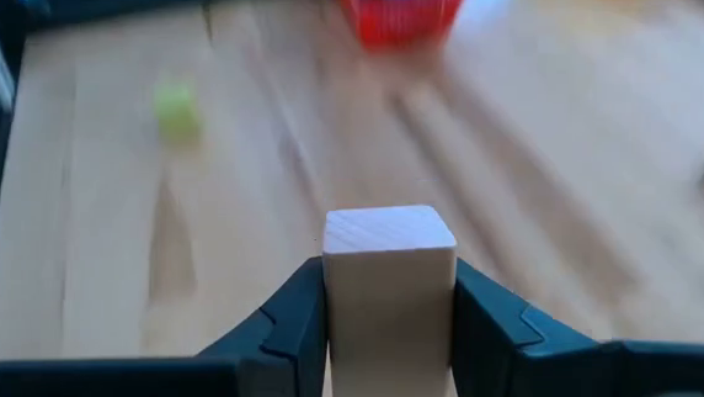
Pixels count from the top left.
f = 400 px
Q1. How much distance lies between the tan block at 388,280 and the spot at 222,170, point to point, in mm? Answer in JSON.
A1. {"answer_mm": 253}

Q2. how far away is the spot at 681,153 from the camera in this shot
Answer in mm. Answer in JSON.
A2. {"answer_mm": 317}

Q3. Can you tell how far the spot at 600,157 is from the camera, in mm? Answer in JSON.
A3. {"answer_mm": 316}

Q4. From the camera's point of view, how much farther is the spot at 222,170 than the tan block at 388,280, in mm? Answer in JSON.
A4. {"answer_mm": 225}

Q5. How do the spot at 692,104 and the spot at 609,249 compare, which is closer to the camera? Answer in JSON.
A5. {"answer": "spot at 609,249"}

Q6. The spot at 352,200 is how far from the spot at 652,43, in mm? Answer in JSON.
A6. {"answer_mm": 356}

